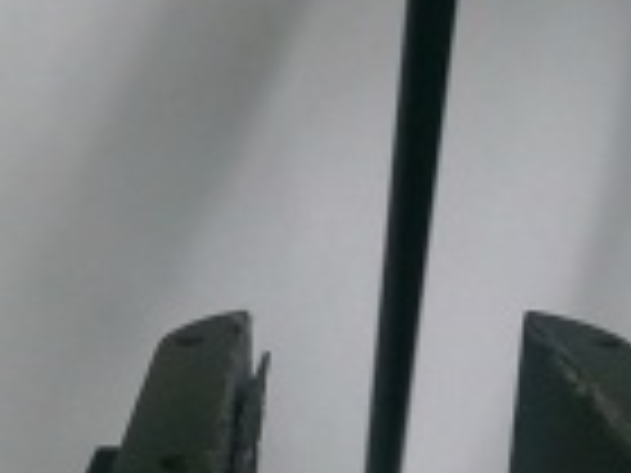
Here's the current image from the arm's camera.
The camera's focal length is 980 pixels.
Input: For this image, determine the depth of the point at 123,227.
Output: roughly 21.8 cm
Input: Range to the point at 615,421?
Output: roughly 8.3 cm
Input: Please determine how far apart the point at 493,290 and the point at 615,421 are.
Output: roughly 13.2 cm
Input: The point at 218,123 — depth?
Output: roughly 23.4 cm
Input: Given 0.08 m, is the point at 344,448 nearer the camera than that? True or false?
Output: false
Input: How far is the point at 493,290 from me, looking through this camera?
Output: roughly 21.4 cm
